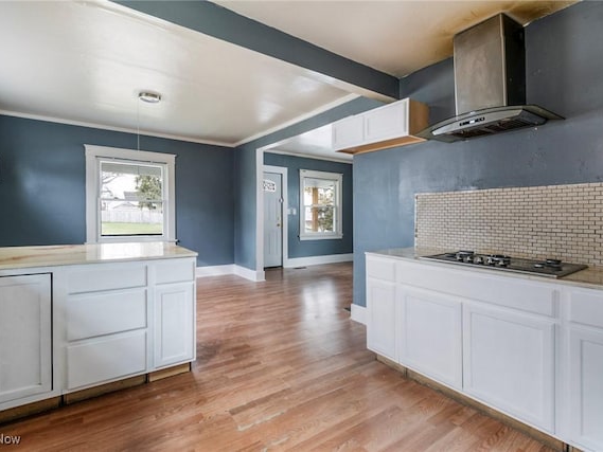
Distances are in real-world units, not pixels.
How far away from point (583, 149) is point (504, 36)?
91cm

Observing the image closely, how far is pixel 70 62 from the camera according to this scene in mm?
2827

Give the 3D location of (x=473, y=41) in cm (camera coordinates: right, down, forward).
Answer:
(123, -132, 225)

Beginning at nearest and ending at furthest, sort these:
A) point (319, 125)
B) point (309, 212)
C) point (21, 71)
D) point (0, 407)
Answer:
point (0, 407) < point (21, 71) < point (319, 125) < point (309, 212)

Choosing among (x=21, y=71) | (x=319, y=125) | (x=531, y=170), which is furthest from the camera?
(x=319, y=125)

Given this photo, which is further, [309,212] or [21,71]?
[309,212]

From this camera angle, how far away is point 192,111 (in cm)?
419

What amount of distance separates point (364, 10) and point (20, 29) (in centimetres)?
248

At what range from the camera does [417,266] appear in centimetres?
218

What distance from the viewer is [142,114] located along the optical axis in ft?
14.2

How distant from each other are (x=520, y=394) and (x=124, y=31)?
347cm

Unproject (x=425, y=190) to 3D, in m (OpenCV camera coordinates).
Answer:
(1.14, -0.33, 2.91)

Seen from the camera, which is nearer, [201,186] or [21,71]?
[21,71]

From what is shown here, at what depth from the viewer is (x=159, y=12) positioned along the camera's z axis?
1.82 m

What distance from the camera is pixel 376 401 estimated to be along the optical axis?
78.5 inches

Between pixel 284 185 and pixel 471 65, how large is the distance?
496 centimetres

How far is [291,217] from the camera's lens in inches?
282

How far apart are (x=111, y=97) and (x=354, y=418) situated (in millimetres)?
4084

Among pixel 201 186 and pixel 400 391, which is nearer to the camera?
pixel 400 391

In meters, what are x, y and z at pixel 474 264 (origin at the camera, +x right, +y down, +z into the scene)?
(1.06, 0.23, 1.94)

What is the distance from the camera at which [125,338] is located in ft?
6.83

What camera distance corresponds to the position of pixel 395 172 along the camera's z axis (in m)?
3.19

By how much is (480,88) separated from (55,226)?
17.9ft
